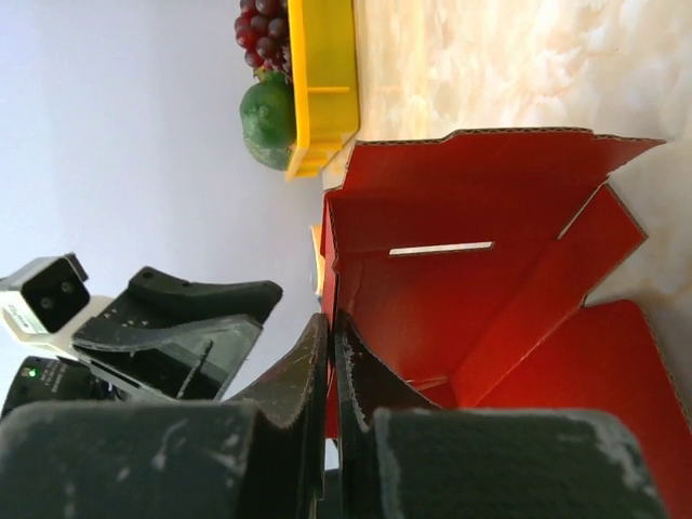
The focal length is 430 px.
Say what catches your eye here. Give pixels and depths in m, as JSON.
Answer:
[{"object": "thin red card", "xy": [476, 292], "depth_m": 0.161}]

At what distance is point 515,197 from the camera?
12.1cm

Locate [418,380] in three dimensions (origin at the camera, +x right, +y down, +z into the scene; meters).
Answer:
(0.037, 0.059, 0.214)

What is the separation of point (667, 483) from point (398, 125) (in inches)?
9.85

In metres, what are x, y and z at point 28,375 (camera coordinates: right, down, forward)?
(-0.230, 0.082, 0.304)

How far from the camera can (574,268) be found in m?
0.131

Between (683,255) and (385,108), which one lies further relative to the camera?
(385,108)

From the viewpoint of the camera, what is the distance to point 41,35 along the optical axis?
2.222 feet

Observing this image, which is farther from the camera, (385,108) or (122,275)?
(122,275)

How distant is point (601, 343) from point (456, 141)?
0.248ft

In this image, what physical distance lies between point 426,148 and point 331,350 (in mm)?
60

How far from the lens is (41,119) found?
2.273 ft

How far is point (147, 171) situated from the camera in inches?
28.78

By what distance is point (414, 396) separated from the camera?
0.078 meters

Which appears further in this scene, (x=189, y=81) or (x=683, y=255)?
(x=189, y=81)

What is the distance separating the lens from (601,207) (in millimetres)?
118

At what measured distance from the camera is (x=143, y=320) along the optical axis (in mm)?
286

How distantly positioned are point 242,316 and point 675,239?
8.45 inches
